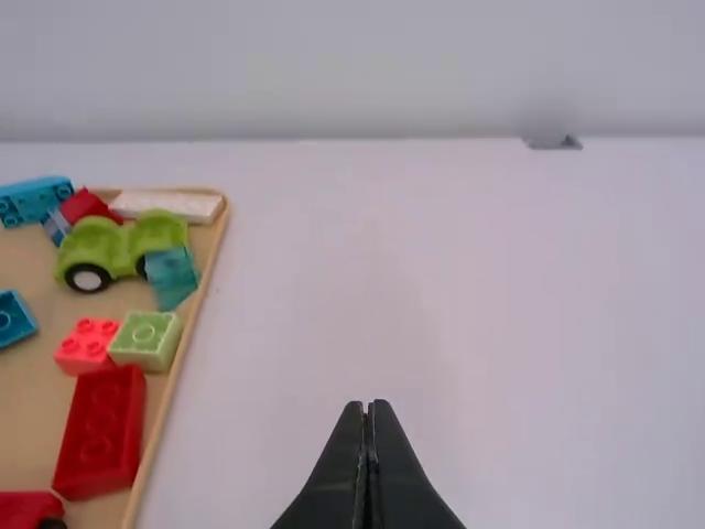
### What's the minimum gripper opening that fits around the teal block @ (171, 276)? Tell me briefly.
I'd put it at 0.033 m.

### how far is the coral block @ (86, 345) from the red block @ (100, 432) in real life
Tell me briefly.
Straight line: 0.064 m.

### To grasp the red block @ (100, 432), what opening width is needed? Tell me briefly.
That'd be about 0.038 m.

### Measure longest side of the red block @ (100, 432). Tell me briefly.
Best guess, 0.067 m.

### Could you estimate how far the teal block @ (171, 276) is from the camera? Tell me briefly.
Depth: 0.310 m.

